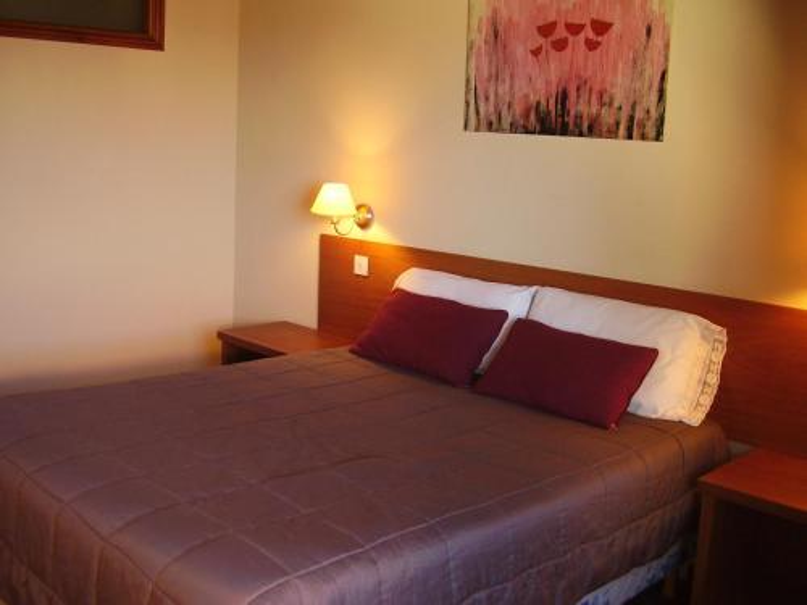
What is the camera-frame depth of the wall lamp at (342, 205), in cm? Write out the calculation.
Edges: (320, 186), (370, 228)
Real span across the view ≈ 26.3 cm
Span in the image = √((370 - 320)² + (228 - 186)²) = 65 px
Focal length ≈ 980 px
Depth = focal length × real span / span in the image = 980 × 26.3 / 65 = 396.5 cm
